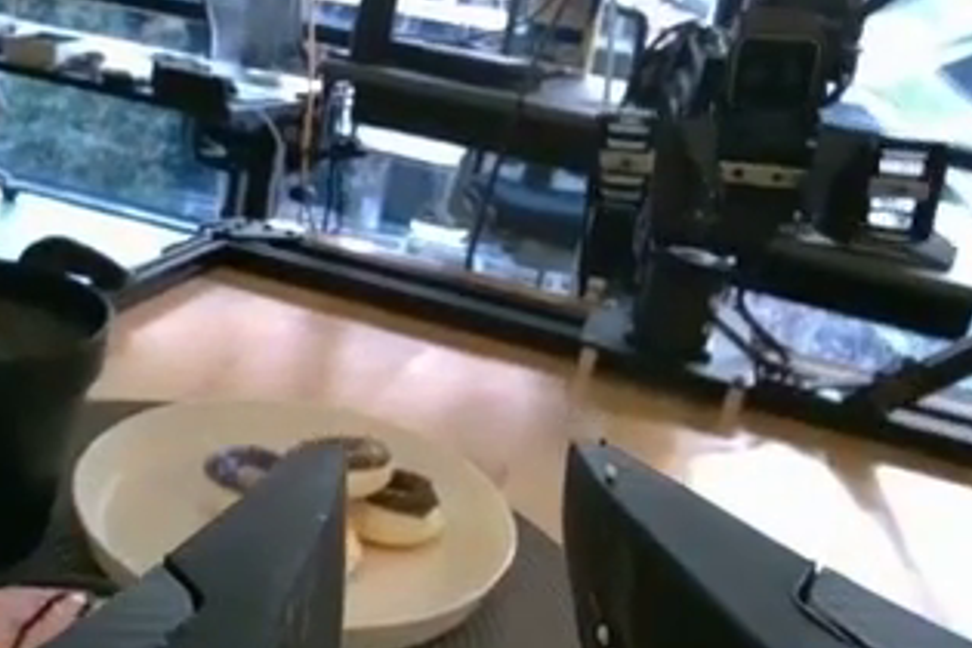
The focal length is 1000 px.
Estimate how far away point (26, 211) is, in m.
4.059
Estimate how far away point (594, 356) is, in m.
0.764
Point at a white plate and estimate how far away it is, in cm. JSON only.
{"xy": [146, 495], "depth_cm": 45.6}
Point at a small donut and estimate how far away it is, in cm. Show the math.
Pixel: (399, 513)
Opposite edges: (374, 542), (434, 488)
Size in pixels = √((434 - 374)² + (542 - 488)²) = 81 px
Real size ≈ 3.9 cm
Distance from the camera = focal length × real size / size in pixels = 1000 × 3.9 / 81 = 48.1 cm
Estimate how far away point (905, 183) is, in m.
0.536
